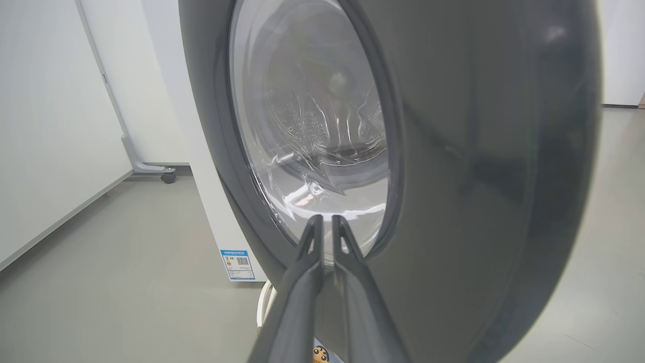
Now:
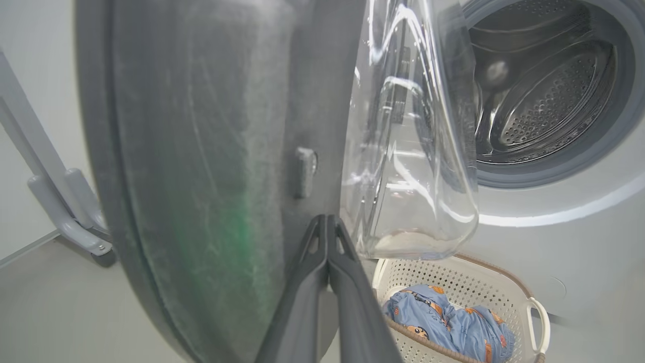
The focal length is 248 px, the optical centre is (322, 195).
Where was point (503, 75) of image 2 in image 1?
[342, 82]
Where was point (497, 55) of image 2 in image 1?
[332, 64]
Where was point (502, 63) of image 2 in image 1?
[338, 71]
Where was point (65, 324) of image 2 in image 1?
out of view
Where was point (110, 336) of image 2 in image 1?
out of view
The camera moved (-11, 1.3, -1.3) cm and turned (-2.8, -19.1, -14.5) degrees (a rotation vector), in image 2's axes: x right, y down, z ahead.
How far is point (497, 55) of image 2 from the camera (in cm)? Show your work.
In image 1: (332, 64)
Lens distortion: too large to triangulate
Depth: about 59.1 cm
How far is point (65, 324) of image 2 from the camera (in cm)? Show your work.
In image 1: out of view, so can't triangulate
Depth: about 54.6 cm
